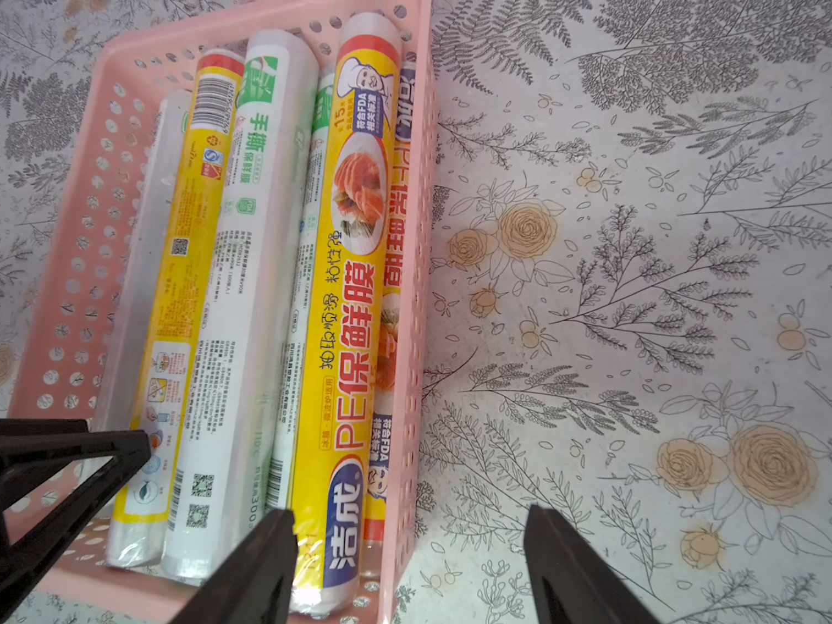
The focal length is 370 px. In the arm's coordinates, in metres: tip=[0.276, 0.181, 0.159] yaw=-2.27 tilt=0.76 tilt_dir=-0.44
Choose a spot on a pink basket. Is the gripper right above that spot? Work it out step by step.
Pink basket: pixel (70, 238)
Spot straight below the gripper: (465, 475)
Error right in the image ≈ -0.275 m
Error up in the image ≈ 0.150 m
Image right, in the arm's axes = (cos(yaw), sin(yaw)) = (cos(-2.27), sin(-2.27)) = (-0.644, -0.765)
Image up, in the arm's axes = (-sin(yaw), cos(yaw)) = (0.765, -0.644)
Move = error right × image right + error up × image up = -0.275 × (-0.644, -0.765) + 0.150 × (0.765, -0.644) = (0.292, 0.114) m
Goal = tip + move = (0.276, 0.181) + (0.292, 0.114) = (0.568, 0.295) m
Length of the move = √(0.292² + 0.114²) = 0.313 m
Lined up (within 0.02 m)? 0.313 ≥ 0.02, so no
